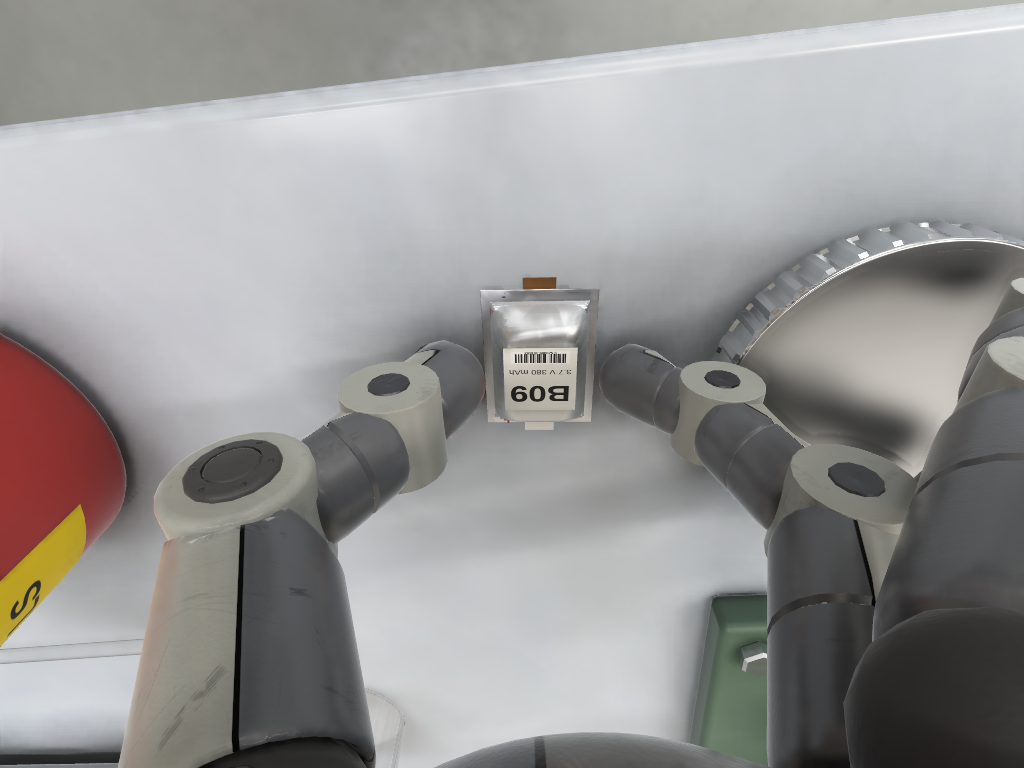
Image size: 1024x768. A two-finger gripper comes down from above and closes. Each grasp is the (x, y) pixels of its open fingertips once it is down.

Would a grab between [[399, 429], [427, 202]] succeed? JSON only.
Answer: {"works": false, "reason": "misses"}

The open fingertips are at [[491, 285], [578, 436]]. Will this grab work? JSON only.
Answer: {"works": false, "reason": "slips"}

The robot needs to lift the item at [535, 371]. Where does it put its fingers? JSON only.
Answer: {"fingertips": [[457, 361], [619, 361]]}

